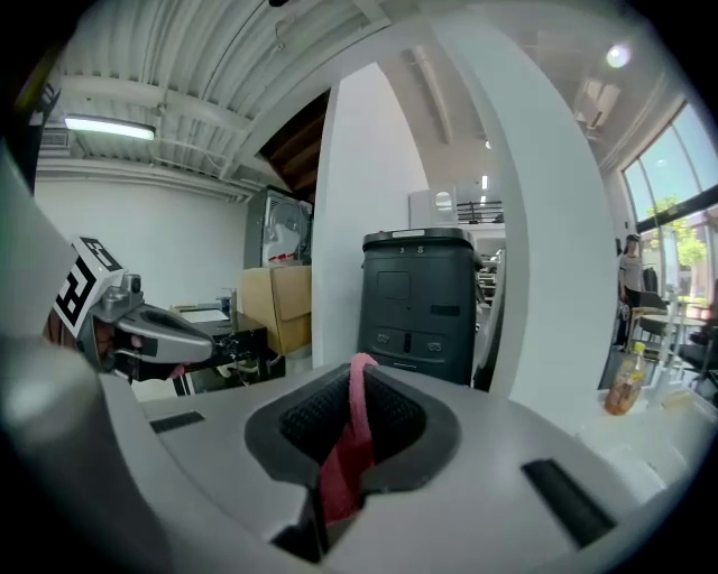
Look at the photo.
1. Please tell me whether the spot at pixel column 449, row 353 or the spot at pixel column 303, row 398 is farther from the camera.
The spot at pixel column 449, row 353
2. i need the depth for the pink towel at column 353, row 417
9.0 centimetres
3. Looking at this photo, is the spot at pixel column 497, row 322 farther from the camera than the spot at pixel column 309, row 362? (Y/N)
N
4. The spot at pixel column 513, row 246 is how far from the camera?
33.0 centimetres
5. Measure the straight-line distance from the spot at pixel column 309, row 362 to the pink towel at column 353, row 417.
125.6 centimetres
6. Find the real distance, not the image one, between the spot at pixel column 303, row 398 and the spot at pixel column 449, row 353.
71.7 centimetres
